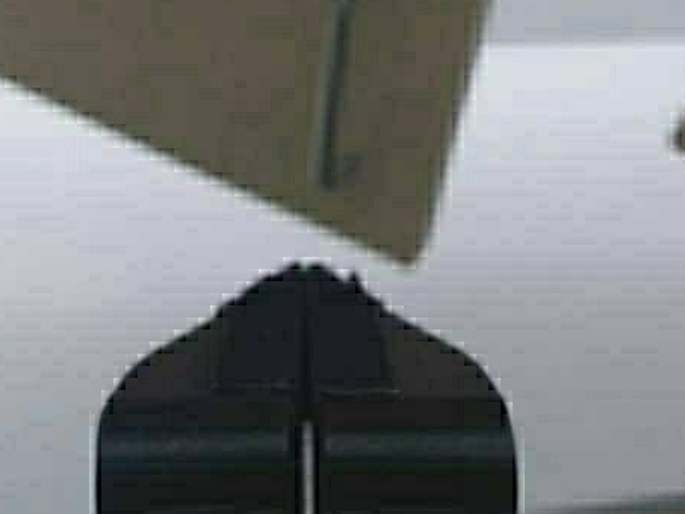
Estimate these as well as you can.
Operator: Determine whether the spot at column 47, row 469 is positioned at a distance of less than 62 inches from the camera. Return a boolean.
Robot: true
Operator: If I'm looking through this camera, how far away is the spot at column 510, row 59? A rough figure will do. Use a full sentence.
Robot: The camera sees the spot at column 510, row 59 at a depth of 43 inches.
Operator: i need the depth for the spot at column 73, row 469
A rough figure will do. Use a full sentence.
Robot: The range from the camera to the spot at column 73, row 469 is 26 inches.
